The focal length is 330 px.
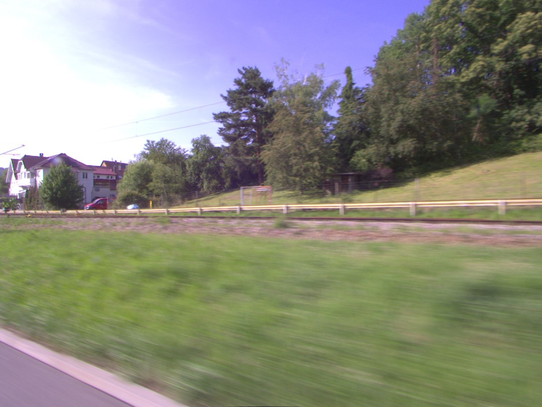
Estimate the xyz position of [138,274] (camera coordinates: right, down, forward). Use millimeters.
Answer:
(-2243, 1156, 5551)

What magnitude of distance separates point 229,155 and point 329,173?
710 inches

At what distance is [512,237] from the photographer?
8.86m

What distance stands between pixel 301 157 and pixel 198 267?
100 ft

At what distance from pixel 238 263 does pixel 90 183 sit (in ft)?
258

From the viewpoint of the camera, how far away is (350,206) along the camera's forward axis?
20406mm

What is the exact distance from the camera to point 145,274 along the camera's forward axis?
18.6 feet

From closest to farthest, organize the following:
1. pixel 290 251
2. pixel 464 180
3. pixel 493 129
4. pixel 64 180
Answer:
pixel 290 251
pixel 464 180
pixel 493 129
pixel 64 180

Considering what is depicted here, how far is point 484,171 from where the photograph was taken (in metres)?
31.4

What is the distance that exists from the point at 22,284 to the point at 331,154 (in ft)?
108

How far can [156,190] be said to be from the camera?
161ft

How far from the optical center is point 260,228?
487 inches

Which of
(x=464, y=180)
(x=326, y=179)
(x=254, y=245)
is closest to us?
(x=254, y=245)

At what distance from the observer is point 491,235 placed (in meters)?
9.14

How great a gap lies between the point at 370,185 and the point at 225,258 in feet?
101

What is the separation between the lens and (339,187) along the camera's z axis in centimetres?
3562

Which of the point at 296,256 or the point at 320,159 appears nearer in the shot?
the point at 296,256

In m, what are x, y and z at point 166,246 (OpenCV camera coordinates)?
(-2.47, 0.97, 7.79)

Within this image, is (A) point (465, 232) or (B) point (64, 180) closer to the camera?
(A) point (465, 232)

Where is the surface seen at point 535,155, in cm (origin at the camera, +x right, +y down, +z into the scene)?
(2644, -464, 3416)

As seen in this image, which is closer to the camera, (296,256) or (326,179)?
(296,256)

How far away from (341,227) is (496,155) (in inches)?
1333

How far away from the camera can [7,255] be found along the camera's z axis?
26.9ft
